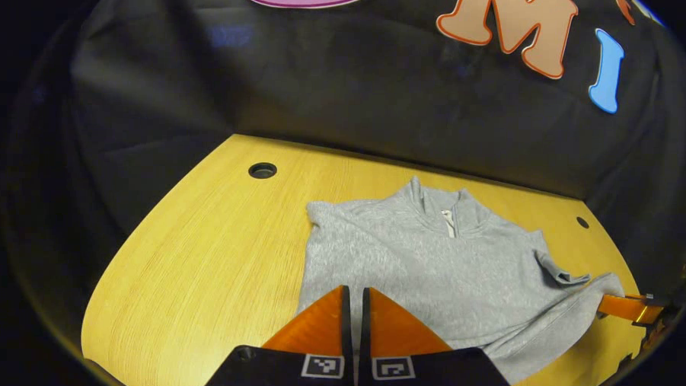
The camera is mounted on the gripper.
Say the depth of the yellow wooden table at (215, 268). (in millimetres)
245 mm
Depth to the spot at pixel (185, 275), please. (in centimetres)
22.6 cm
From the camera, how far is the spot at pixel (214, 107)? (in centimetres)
47.5 cm
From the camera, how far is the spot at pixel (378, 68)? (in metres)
0.380 m
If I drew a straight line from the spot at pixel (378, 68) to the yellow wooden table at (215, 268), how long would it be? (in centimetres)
43.0 cm
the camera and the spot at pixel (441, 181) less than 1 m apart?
yes
